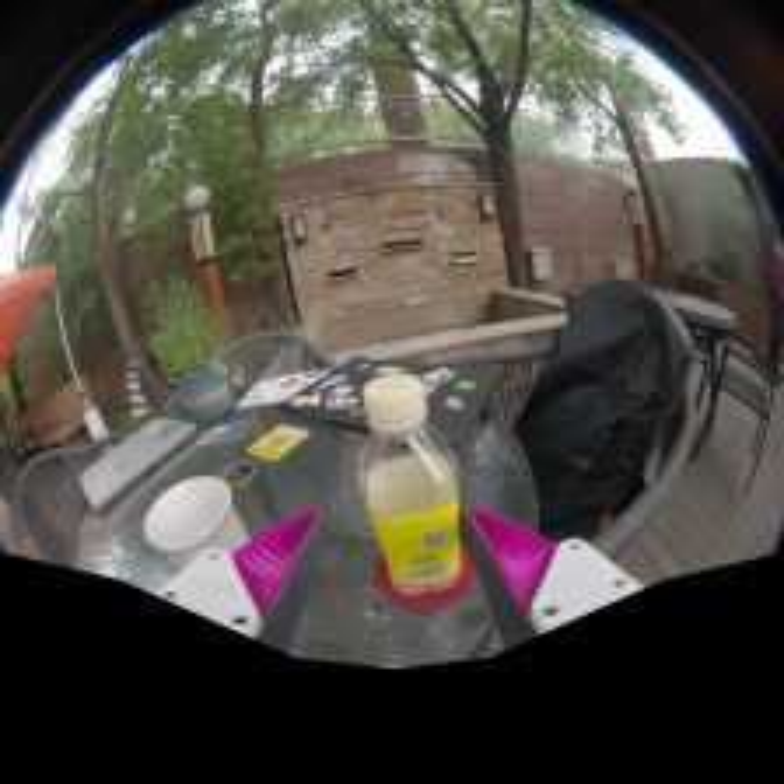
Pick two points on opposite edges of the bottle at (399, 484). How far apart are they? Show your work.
Physical span ≈ 4.2 cm
Opposite edges: (362, 486), (456, 482)
Span in pixels = √((456 - 362)² + (486 - 482)²) = 94 px
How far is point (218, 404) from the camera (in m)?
0.519
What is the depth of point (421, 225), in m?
3.133
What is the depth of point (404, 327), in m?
3.480
